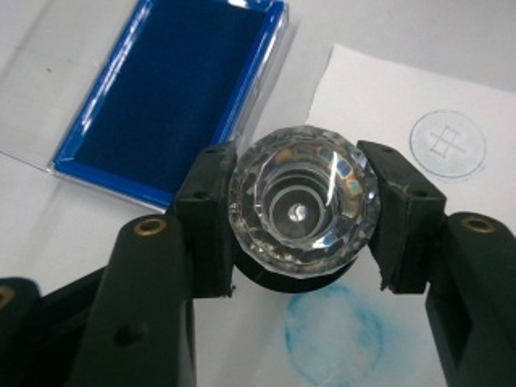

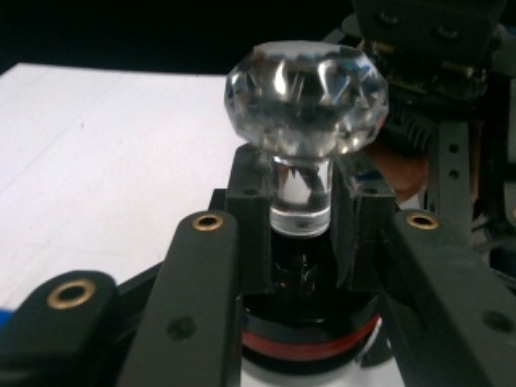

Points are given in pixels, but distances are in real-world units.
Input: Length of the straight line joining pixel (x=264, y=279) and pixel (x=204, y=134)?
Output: 28.7cm
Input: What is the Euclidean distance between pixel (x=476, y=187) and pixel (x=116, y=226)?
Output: 23.8cm
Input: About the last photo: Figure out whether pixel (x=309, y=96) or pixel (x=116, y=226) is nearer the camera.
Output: pixel (x=309, y=96)
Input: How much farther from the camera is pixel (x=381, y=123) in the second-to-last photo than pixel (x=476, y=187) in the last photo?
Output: 6.6cm
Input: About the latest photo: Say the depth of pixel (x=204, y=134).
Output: 35.3cm
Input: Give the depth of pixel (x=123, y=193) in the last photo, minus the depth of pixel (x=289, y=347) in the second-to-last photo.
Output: 13.2cm
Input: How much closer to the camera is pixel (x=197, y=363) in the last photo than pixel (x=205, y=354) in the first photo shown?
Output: 12.3cm
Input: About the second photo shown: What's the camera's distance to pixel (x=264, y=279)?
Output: 8.2cm
